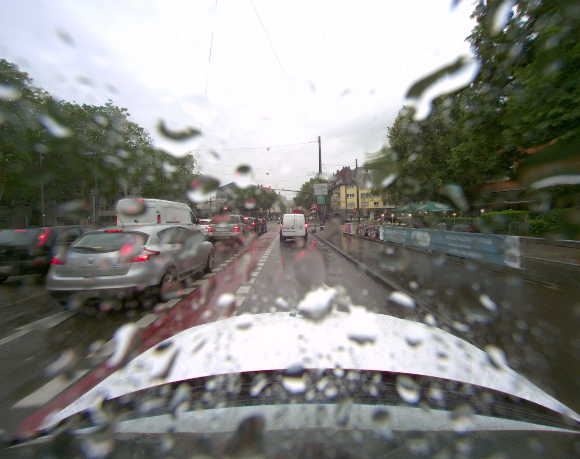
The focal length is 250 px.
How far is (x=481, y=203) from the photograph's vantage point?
28.0 meters

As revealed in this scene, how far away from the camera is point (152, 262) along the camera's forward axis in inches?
177

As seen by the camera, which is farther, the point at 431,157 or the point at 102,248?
the point at 431,157

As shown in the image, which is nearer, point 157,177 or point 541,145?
point 541,145

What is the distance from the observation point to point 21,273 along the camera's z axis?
6.33 metres

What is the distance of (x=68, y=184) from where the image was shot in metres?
45.6

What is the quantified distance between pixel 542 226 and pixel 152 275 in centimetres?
2520

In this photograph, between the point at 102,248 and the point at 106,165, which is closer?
the point at 102,248

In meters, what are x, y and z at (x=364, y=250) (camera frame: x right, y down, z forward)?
(3.11, 0.84, 10.16)

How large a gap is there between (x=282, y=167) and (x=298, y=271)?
19.9 metres

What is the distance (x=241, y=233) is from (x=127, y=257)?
952cm

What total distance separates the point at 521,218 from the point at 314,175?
72.1 ft

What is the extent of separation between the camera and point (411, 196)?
31.1 metres

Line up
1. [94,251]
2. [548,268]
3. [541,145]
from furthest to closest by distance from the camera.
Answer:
[548,268] → [541,145] → [94,251]

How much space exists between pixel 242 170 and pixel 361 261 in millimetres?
30244

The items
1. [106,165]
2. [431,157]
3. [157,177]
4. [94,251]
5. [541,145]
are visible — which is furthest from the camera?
[157,177]

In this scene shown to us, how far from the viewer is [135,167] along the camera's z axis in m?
39.1

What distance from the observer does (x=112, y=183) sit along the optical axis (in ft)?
130

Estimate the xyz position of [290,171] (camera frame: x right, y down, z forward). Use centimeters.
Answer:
(14, -736, 3185)

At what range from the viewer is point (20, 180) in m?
35.4

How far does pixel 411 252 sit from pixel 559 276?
16.2 ft

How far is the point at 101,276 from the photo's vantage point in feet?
13.9

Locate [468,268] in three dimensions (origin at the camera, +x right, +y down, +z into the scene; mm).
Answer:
(4698, 995, 6313)
